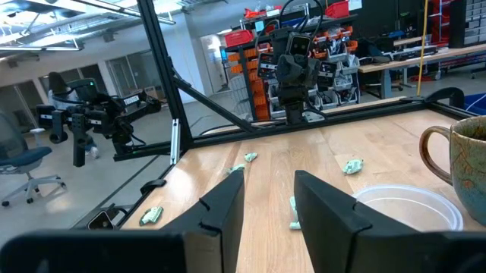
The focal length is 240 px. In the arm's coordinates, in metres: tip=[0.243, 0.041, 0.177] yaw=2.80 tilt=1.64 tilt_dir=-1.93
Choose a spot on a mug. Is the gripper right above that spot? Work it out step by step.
Mug: at (468, 189)
Spot straight below the gripper: below the image
Offset right in the image ≈ 0.211 m
Offset up in the image ≈ 0.142 m
Image right, in the arm's axes = (cos(yaw), sin(yaw)) = (cos(2.80), sin(2.80)) = (-0.942, 0.335)
Image up, in the arm's axes = (-sin(yaw), cos(yaw)) = (-0.335, -0.942)
Move = offset right * image right + offset up * image up = 0.211 * (-0.942, 0.335) + 0.142 * (-0.335, -0.942) = (-0.246, -0.063) m
Target = tip + move = (0.243, 0.041) + (-0.246, -0.063) = (-0.003, -0.022) m
Length of the move = sqrt((-0.246)^2 + (-0.063)^2) = 0.254 m
Lined up (within 0.02 m)? 0.254 >= 0.02, so no
